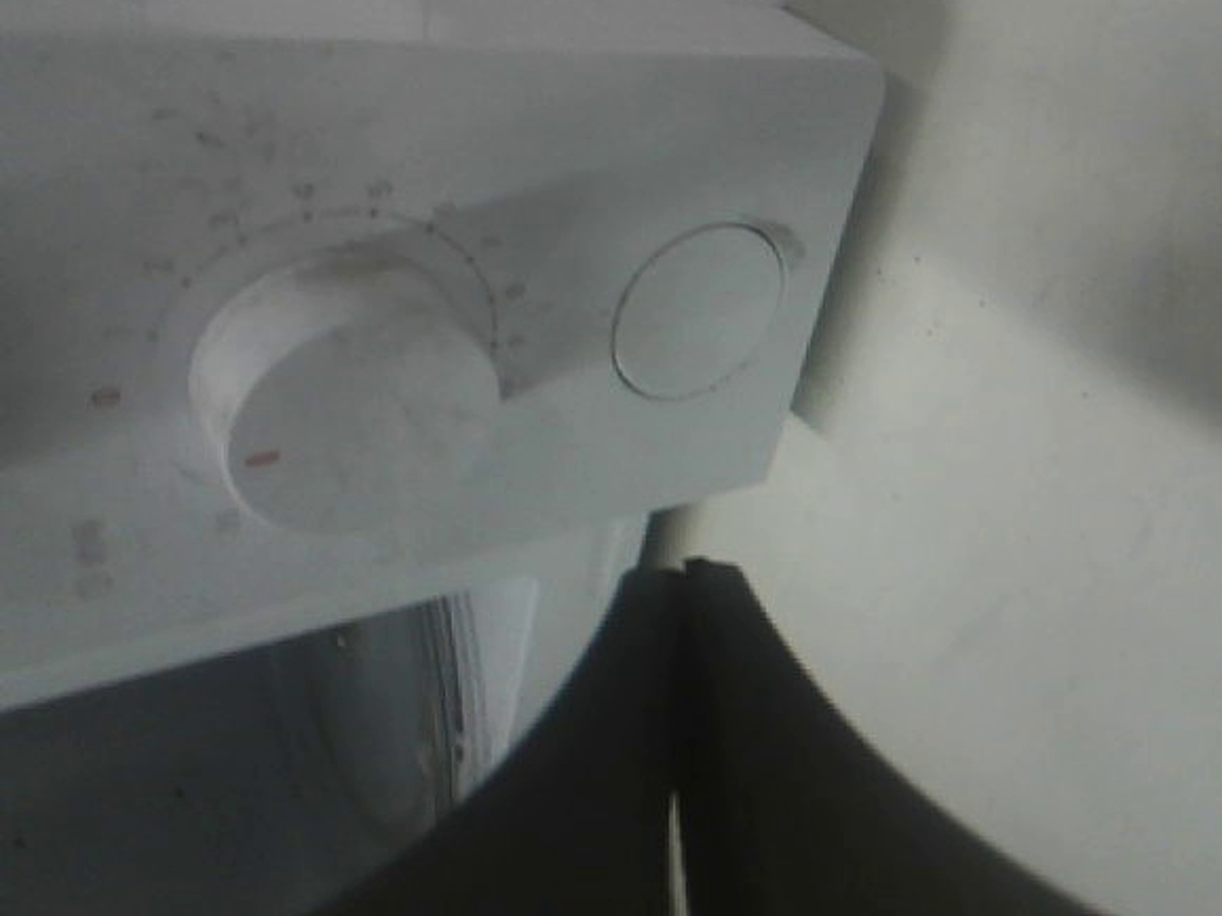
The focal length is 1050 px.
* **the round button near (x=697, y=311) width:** 1.4 inches
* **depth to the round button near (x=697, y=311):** 7.2 inches
